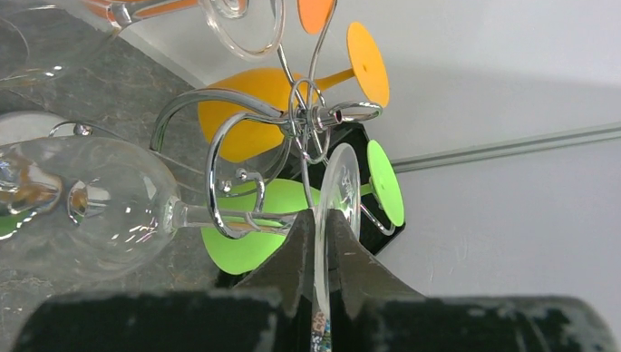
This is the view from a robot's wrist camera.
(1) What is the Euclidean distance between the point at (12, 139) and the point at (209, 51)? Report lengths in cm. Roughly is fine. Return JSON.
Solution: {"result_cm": 30}
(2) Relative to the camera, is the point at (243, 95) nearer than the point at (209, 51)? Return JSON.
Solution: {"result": true}
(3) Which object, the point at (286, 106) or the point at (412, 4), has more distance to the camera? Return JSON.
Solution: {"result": "point at (412, 4)"}
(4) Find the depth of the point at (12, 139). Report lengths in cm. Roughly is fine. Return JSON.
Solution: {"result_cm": 38}
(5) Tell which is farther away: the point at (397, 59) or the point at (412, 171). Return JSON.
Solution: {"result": "point at (412, 171)"}
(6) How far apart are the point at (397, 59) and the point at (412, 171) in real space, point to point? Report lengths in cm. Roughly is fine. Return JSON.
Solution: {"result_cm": 43}
